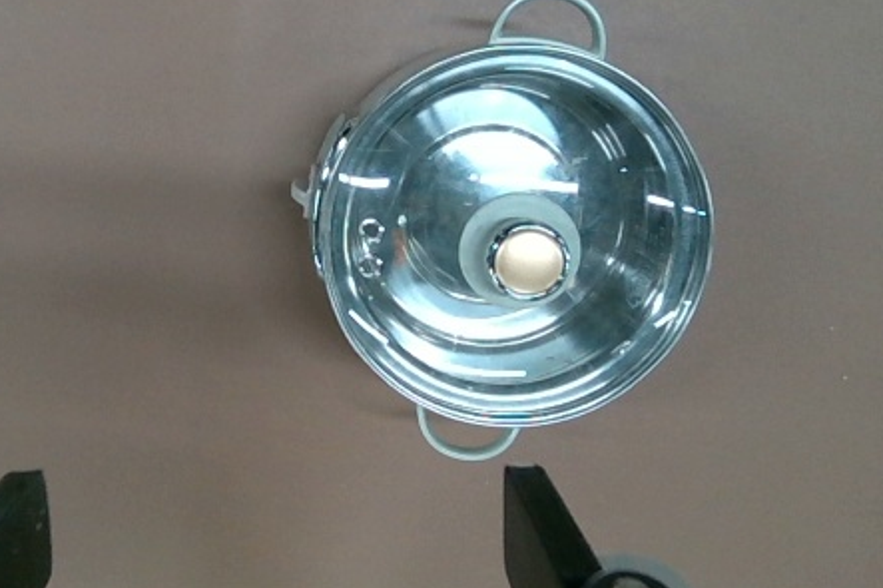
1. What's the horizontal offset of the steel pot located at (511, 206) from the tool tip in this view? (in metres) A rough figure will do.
right by 0.12 m
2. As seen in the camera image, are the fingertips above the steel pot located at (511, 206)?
no
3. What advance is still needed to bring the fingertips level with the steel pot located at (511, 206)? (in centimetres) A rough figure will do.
29 cm
